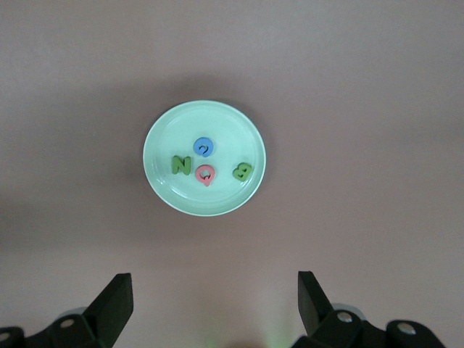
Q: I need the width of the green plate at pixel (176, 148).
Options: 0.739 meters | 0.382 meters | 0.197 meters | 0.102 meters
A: 0.197 meters
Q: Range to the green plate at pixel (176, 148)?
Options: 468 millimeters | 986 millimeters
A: 468 millimeters
